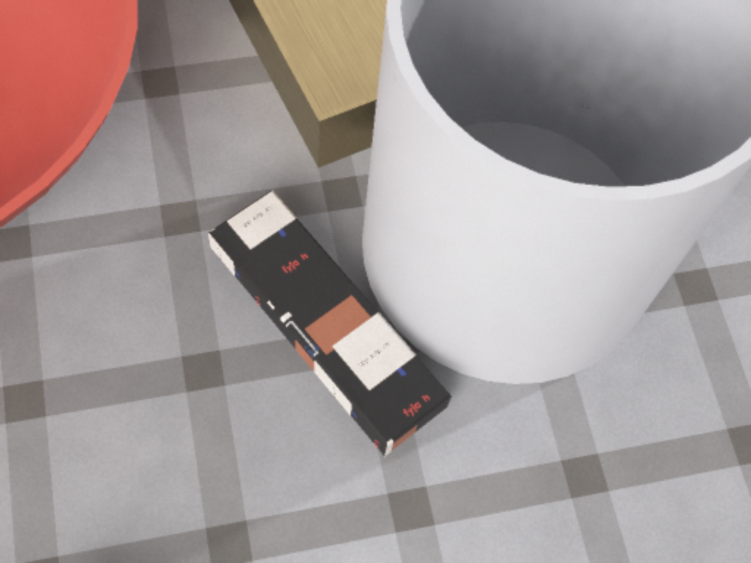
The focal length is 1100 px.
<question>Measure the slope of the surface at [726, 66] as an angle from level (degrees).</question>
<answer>90</answer>
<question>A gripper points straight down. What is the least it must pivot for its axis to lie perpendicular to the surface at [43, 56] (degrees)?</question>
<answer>35</answer>
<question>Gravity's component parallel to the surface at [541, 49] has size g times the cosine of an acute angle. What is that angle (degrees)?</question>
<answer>0</answer>
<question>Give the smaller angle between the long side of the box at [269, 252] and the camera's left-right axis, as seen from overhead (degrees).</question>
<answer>51</answer>
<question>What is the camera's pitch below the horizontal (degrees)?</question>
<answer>65</answer>
